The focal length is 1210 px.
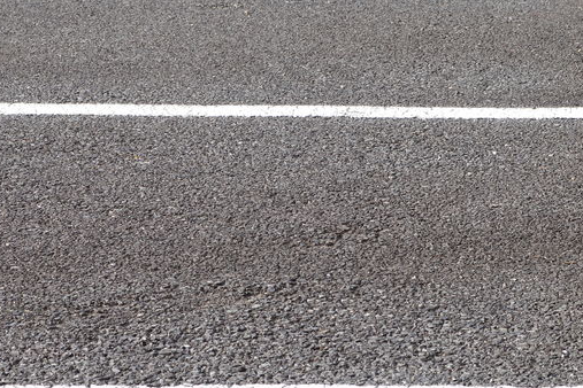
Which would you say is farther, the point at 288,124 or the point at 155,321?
the point at 288,124

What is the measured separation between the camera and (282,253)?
4.05 metres

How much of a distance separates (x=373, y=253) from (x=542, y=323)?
67 cm

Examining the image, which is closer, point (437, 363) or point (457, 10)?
point (437, 363)

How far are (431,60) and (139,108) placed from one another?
4.87ft

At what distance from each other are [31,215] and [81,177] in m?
0.35

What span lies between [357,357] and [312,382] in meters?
0.18

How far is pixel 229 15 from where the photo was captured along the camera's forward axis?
21.7ft

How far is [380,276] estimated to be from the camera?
387cm

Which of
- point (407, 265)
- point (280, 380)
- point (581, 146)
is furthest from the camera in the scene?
point (581, 146)

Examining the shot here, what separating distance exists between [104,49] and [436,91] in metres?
1.73

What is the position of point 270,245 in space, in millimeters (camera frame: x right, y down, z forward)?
(-70, 173, 4107)

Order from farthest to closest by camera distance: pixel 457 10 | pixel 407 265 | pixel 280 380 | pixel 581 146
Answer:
1. pixel 457 10
2. pixel 581 146
3. pixel 407 265
4. pixel 280 380

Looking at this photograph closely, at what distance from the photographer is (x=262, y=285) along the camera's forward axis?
12.6 ft

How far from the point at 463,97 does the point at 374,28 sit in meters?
1.10

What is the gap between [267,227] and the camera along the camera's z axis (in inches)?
167

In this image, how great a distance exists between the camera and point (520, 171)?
15.3 feet

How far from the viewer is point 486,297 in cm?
373

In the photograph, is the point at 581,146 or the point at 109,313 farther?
the point at 581,146

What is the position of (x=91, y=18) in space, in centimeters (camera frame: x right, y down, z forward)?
(-109, -95, 661)

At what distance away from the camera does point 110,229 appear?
424 cm

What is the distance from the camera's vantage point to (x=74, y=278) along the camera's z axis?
3903 millimetres

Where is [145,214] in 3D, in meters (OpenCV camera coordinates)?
(-0.52, 0.07, 4.36)
